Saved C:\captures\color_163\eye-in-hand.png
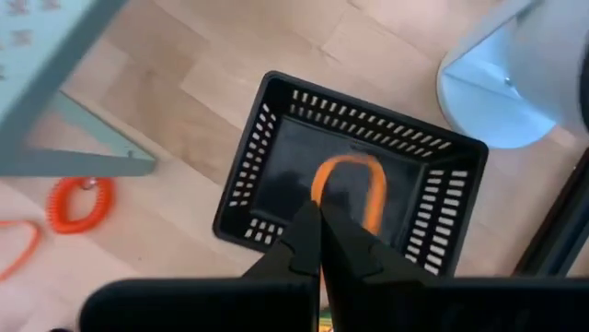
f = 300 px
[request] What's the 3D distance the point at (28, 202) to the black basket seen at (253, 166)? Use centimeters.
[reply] Somewhere around 18.4 cm.
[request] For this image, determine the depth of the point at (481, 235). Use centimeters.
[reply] Roughly 24.6 cm from the viewpoint.
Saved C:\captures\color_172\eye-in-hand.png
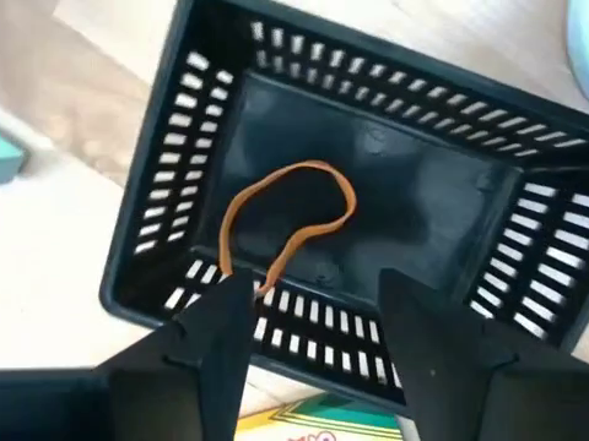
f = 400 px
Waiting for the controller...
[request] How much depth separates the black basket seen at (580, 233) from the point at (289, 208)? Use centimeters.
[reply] Estimated 4.0 cm.
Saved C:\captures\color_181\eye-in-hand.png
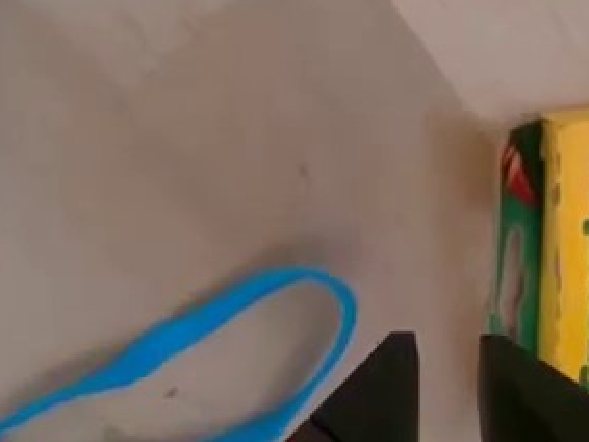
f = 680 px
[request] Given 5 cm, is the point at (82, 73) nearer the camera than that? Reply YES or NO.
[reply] NO
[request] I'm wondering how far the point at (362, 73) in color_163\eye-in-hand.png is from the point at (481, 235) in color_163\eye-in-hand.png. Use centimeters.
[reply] 16.8 cm or so.
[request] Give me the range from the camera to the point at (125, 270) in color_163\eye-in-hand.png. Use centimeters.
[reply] It's about 23.6 cm away.
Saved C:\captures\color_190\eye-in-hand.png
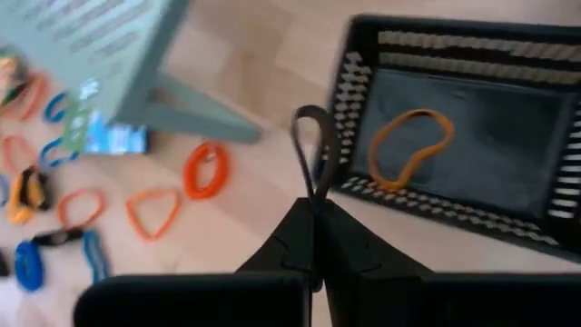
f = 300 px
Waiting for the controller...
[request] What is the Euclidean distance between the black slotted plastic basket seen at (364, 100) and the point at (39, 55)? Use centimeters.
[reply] Roughly 20.6 cm.
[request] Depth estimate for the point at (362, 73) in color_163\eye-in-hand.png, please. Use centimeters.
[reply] 25.1 cm, roughly.
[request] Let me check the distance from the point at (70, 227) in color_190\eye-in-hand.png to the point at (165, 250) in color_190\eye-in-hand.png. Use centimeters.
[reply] Looks like 13.5 cm.
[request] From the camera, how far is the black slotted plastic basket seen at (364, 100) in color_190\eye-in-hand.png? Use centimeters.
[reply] The black slotted plastic basket seen at (364, 100) in color_190\eye-in-hand.png sits about 22.6 cm away.
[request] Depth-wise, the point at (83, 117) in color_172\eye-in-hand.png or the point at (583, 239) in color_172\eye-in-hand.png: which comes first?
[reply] The point at (583, 239) in color_172\eye-in-hand.png is in front.
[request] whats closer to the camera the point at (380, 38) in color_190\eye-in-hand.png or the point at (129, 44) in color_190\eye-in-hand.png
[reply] The closer one is the point at (129, 44) in color_190\eye-in-hand.png.
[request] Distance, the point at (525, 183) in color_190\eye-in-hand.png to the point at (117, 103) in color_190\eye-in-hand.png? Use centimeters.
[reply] 24.2 cm
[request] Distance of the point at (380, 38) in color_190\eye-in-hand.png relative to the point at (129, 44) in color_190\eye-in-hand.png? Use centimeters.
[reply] Around 14.9 cm, point to point.
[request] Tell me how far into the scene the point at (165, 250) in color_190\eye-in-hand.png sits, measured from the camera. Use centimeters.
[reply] Roughly 29.0 cm from the viewpoint.
